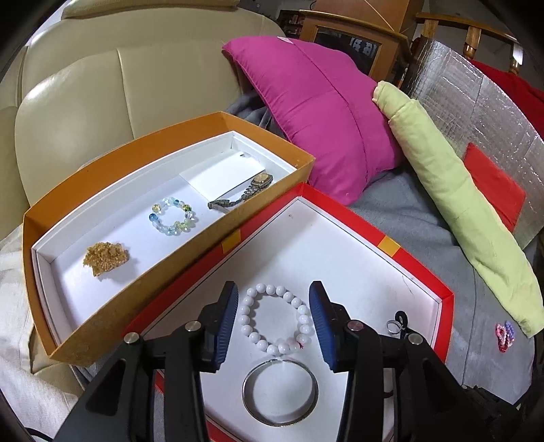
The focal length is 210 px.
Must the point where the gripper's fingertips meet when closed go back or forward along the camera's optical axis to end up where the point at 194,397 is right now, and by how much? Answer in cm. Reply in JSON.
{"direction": "back", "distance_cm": 8.8}

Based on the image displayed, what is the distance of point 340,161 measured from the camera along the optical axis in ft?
0.926

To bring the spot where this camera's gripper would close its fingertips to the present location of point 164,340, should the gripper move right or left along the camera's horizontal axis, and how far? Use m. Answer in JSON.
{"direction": "left", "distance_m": 0.044}

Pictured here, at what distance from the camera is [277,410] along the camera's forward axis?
12.2cm

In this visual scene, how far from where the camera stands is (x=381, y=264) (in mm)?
232

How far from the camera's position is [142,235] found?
198mm

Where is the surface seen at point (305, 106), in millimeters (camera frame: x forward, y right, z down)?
(272, 51, -193)

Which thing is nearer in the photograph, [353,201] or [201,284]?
[201,284]

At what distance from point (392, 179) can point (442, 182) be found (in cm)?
10.9

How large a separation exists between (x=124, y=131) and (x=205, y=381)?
33.5cm

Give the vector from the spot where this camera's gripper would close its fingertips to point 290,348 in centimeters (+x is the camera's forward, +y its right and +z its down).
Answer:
(2.4, 1.6, 6.1)

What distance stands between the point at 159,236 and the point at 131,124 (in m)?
0.196

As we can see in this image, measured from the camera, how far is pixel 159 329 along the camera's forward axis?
151 millimetres

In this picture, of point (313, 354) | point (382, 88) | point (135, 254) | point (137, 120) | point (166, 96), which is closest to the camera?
point (313, 354)

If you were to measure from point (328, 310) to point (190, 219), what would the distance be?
7.37 inches

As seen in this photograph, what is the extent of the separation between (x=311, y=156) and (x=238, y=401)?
0.928 ft

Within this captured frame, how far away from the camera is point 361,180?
0.316 m

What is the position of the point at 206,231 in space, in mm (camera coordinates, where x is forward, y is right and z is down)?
(161, -52, -1)

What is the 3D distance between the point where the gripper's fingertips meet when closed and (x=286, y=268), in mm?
80

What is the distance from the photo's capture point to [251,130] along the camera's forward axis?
0.295 metres

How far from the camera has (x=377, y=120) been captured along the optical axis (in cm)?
30.9

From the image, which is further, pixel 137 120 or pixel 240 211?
pixel 137 120

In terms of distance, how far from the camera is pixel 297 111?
27.5cm

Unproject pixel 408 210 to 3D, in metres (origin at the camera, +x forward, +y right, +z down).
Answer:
(0.341, 0.265, -0.044)

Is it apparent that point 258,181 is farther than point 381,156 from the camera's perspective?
No

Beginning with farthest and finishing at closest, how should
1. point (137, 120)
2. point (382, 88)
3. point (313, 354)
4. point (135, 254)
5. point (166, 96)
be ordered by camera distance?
1. point (382, 88)
2. point (166, 96)
3. point (137, 120)
4. point (135, 254)
5. point (313, 354)

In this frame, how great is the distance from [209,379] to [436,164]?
0.451m
